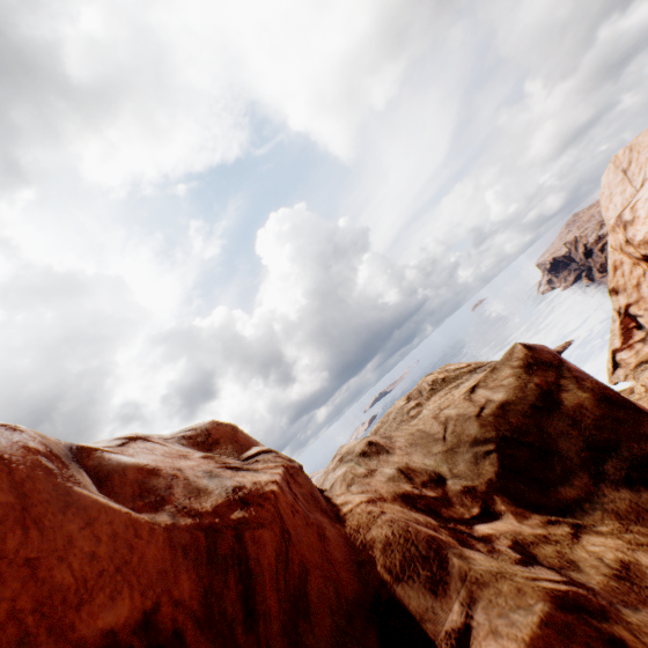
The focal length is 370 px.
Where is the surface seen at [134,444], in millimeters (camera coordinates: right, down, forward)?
(-3456, 2234, 6523)

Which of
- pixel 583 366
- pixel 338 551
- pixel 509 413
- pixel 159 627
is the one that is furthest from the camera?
pixel 583 366

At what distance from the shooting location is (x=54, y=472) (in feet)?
11.9

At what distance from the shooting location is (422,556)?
16.3 feet

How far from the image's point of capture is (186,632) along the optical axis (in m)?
3.11

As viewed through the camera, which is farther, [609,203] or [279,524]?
[609,203]

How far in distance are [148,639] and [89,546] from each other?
3.02 feet

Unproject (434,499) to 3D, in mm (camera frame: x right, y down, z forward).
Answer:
(2211, 3567, 7372)

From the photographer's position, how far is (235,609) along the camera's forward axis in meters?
3.59

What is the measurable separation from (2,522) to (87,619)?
0.99 meters

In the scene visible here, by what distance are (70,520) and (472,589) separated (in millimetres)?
4400

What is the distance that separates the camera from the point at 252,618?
358 centimetres

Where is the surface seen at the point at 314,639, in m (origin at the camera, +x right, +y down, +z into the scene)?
(-0.12, 3.63, 4.07)

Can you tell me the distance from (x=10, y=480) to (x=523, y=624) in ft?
16.6

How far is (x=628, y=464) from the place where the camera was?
6.52 m

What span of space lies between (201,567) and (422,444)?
7169 mm

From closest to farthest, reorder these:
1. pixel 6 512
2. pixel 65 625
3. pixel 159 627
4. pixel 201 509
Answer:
pixel 65 625
pixel 6 512
pixel 159 627
pixel 201 509

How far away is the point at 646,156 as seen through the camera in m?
48.5

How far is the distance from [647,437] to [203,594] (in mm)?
7677

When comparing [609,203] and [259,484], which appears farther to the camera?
[609,203]

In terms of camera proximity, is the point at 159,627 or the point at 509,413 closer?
the point at 159,627

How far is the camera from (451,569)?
15.2 ft

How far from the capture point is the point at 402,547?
5184mm
